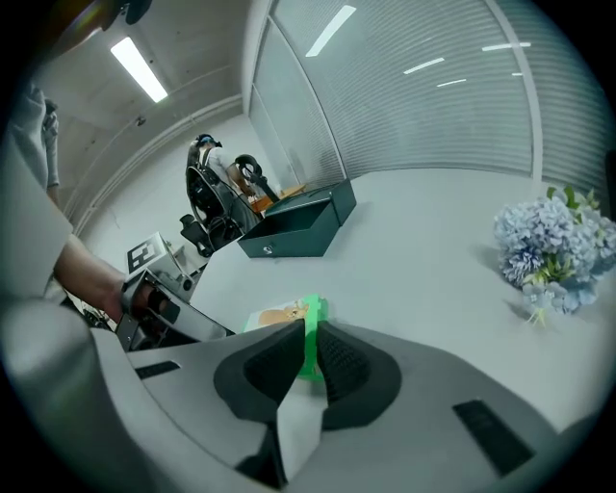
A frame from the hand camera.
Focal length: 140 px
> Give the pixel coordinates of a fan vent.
not found
> how far is the open box located at (298, 223) from the spot at pixel (274, 317) in real life
No need to be exact. Spell it out.
thirty centimetres
> Is the spot at pixel (200, 285) set back farther from the camera than the spot at pixel (325, 262)?
yes
